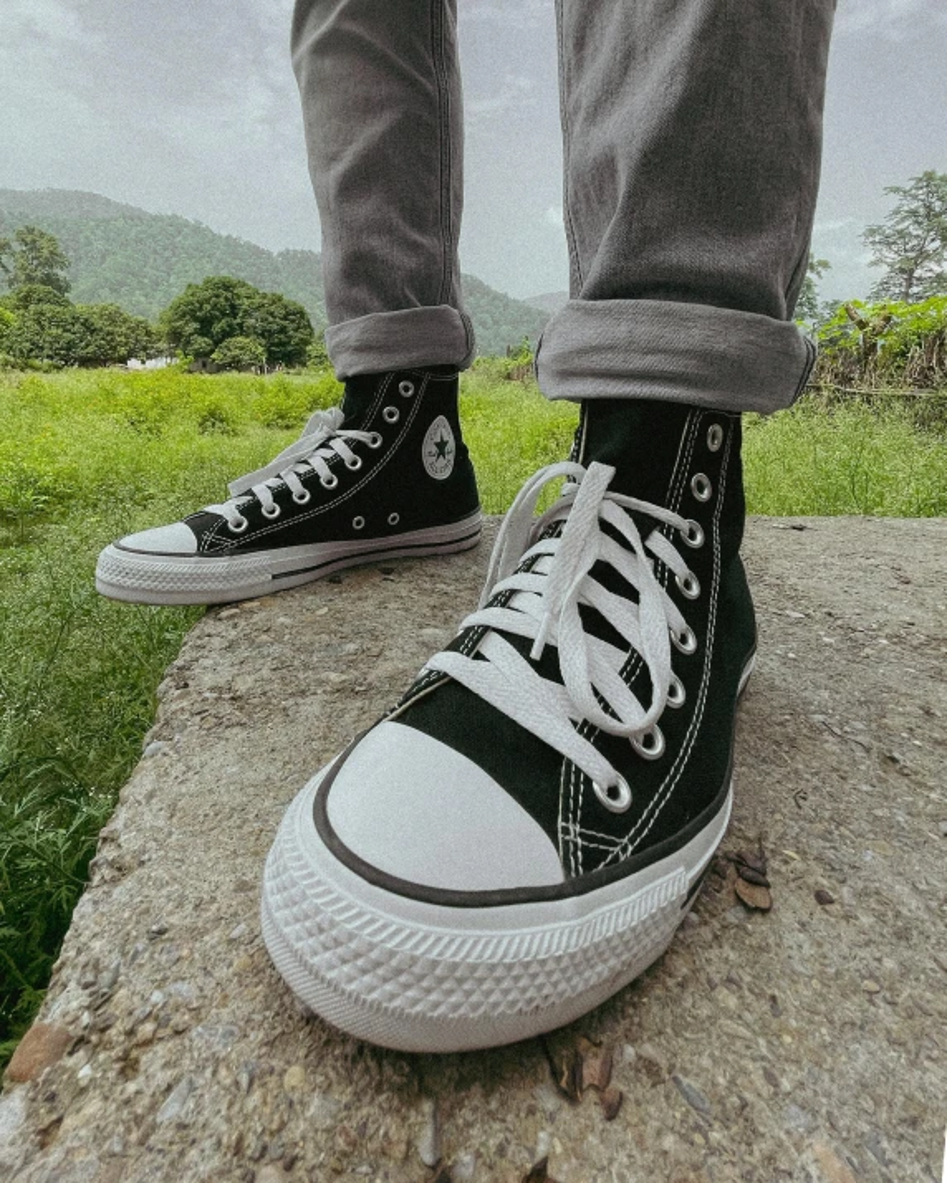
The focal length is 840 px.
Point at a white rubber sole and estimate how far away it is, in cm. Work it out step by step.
Pixel: (464, 948)
Opposite edges: (269, 952), (676, 929)
Span in pixels = √((676 − 269)² + (952 − 929)²) = 408 px
True span ≈ 10.1 cm
Distance from the camera = focal length × true span / span in pixels = 840 × 10.1 / 408 = 20.8 cm
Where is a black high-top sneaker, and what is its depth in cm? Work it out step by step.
Pixel: (540, 758)
Opposite edges: (376, 1041), (734, 416)
Span in pixels = √((734 − 376)² + (1041 − 416)²) = 720 px
True span ≈ 20.7 cm
Distance from the camera = focal length × true span / span in pixels = 840 × 20.7 / 720 = 24.1 cm
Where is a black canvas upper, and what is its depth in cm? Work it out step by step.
Pixel: (704, 672)
Opposite edges: (530, 895), (709, 414)
Span in pixels = √((709 − 530)² + (895 − 414)²) = 513 px
True span ≈ 16.7 cm
Distance from the camera = focal length × true span / span in pixels = 840 × 16.7 / 513 = 27.3 cm
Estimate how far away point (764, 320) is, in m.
0.28
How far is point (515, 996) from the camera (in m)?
0.21
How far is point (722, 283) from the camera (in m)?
0.28
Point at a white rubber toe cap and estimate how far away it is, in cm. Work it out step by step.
Pixel: (436, 816)
Opposite edges: (340, 770), (562, 879)
Span in pixels = √((562 − 340)² + (879 − 770)²) = 247 px
True span ≈ 6.6 cm
Distance from the camera = focal length × true span / span in pixels = 840 × 6.6 / 247 = 22.4 cm
